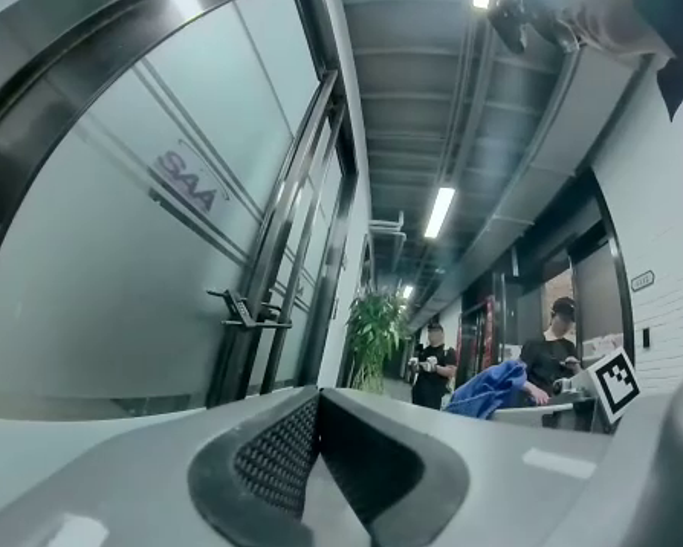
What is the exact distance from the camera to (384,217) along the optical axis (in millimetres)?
3782

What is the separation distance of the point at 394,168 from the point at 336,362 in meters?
2.437

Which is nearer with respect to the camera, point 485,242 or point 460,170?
point 460,170

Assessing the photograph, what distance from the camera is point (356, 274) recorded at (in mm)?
2605

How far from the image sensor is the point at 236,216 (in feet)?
2.096

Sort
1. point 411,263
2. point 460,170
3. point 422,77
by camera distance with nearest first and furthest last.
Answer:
point 422,77, point 460,170, point 411,263

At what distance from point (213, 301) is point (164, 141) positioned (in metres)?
0.422

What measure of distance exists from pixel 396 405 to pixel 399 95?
261.3cm

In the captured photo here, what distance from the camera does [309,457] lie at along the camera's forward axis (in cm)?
9.1

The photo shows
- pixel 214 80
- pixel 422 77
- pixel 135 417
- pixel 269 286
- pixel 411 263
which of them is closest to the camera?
pixel 135 417

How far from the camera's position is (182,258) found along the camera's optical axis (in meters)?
0.464

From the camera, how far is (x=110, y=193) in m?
0.274

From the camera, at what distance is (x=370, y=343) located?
6.603 feet

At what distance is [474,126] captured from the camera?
1.911m

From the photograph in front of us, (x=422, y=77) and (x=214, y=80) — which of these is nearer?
(x=214, y=80)

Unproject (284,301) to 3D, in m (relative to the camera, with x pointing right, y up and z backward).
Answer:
(-0.221, -0.112, -0.883)

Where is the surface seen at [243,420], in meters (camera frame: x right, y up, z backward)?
(-0.033, -0.052, -0.068)

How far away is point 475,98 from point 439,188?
3.696 ft

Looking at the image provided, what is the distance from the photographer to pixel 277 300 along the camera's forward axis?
3.112 ft

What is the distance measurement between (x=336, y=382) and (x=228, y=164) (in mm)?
2399

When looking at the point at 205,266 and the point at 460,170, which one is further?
the point at 460,170

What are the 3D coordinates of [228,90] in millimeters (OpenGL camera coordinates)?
(-301, 515, -499)

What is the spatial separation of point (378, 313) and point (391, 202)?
2.034 meters
